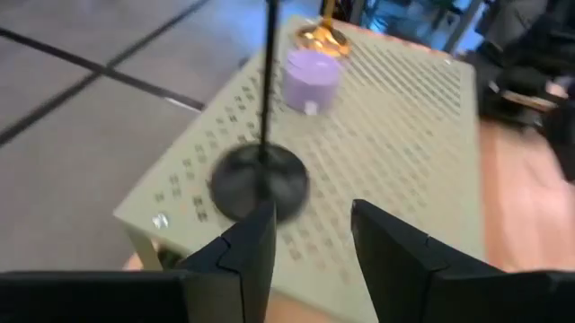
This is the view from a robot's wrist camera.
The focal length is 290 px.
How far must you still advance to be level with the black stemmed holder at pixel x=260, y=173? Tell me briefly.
Something like 3.2 inches.
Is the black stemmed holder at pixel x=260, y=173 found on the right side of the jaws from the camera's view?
no
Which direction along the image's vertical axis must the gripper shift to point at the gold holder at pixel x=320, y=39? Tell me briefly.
Up, as the camera sees it.
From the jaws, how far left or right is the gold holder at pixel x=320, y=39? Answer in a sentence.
My estimate is 0.9 inches to the right.
